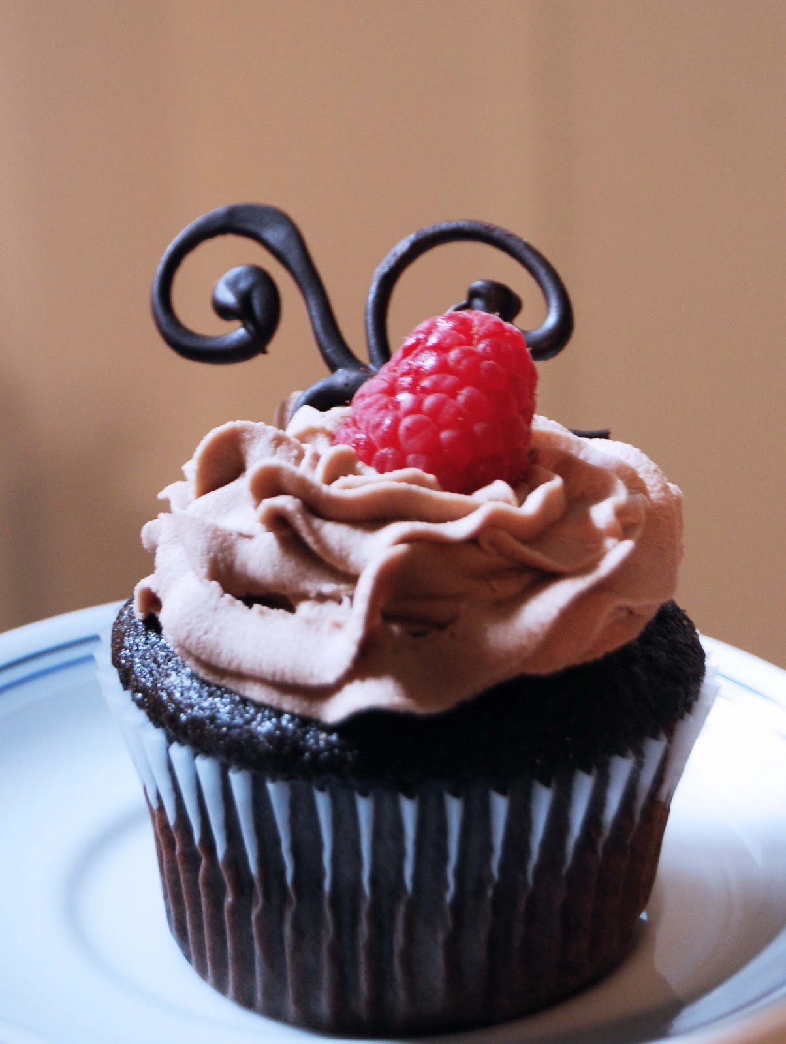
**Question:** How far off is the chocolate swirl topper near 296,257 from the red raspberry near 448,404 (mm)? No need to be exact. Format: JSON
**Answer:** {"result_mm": 55}

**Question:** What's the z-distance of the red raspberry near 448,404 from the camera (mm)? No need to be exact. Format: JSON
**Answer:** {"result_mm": 186}

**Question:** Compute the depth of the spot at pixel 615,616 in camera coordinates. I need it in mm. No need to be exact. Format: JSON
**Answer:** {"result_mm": 185}

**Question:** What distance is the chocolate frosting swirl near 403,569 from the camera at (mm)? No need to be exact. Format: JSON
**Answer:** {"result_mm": 178}

